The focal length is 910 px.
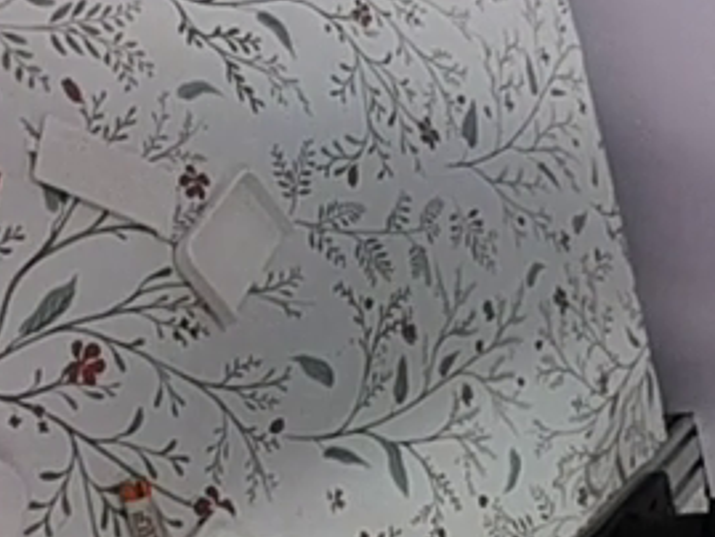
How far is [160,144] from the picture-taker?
33.5 centimetres

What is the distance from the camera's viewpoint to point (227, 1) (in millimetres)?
377

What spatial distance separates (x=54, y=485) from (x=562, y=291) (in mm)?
394

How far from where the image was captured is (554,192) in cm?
60.6

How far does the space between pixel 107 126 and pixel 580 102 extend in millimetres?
451

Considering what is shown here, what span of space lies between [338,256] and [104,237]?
129 millimetres

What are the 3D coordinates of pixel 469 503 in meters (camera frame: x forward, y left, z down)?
(0.451, -0.056, 0.120)

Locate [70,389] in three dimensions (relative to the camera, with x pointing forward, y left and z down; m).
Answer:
(0.283, 0.094, 0.038)

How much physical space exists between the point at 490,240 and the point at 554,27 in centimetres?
23.0

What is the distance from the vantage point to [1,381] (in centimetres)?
26.3

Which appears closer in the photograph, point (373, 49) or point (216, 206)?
point (216, 206)

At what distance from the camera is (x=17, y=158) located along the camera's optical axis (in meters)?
0.283

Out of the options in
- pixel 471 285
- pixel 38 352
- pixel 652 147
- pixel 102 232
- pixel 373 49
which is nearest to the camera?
pixel 38 352

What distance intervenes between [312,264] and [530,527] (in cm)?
21.7

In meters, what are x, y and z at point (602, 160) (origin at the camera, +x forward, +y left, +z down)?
(0.693, -0.191, -0.086)

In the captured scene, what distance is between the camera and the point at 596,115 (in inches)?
27.55

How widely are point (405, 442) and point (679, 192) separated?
41.9 cm

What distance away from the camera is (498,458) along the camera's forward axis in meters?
0.480

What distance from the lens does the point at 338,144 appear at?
0.423m

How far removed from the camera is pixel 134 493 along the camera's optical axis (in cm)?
28.8

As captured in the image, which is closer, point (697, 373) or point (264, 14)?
point (264, 14)

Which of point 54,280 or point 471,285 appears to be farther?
point 471,285

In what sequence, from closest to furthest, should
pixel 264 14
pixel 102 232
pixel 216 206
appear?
1. pixel 102 232
2. pixel 216 206
3. pixel 264 14
